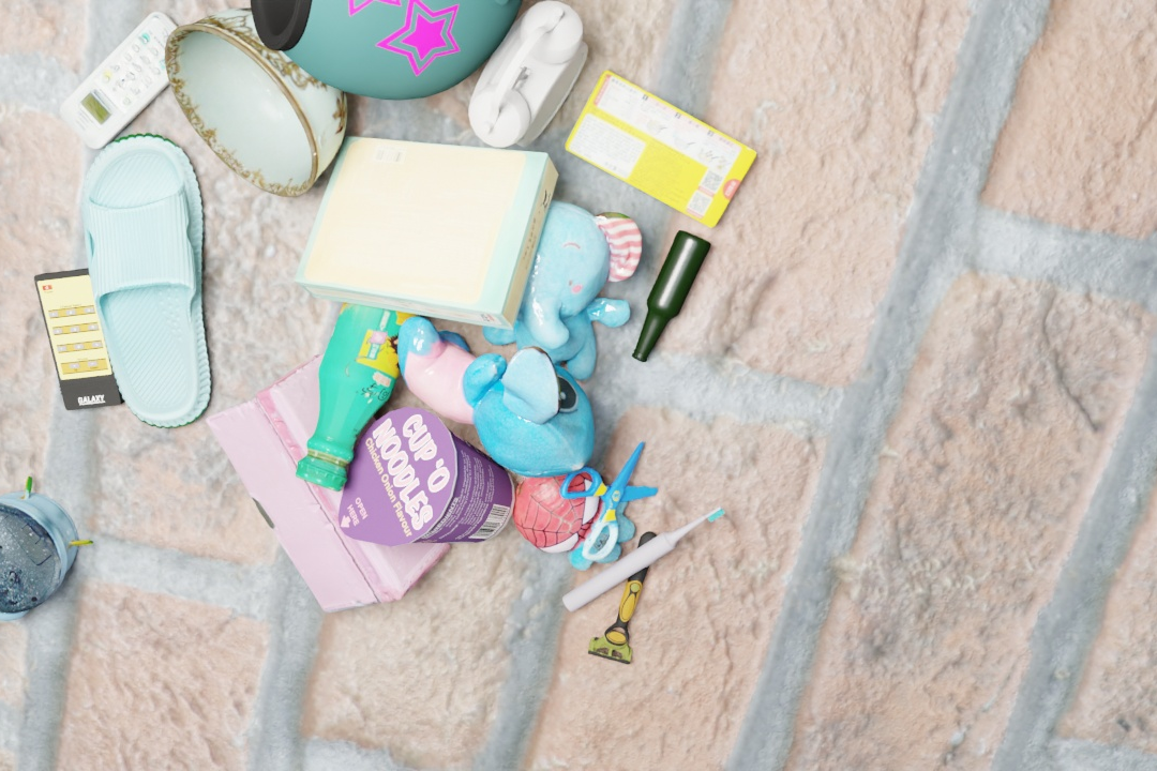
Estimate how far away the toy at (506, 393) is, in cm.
83.5
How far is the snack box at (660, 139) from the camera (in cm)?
86.3
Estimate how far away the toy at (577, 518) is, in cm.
93.9
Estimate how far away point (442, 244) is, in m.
0.797
